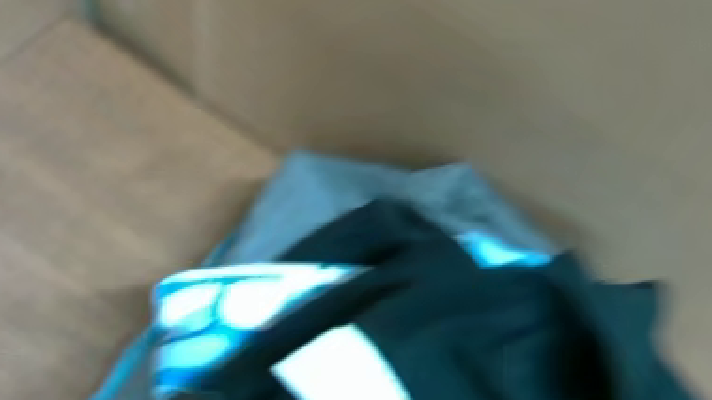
Need the closer of pixel (632,215) and pixel (215,62) to the camera.
Answer: Pixel (632,215)
what is distance of pixel (652,92) to the camera
Answer: About 251 mm
Let me know the depth of pixel (15,104).
Answer: About 415 mm
For the log: distance between pixel (192,74) and pixel (448,169)?
Answer: About 204 mm
Report the depth value at pixel (448,169).
Answer: About 334 mm
Work out how far pixel (170,305) is from the camera's viewpoint.
Answer: About 258 mm
If I'm looking through this camera, how far away is pixel (192,74)?
Answer: About 432 mm
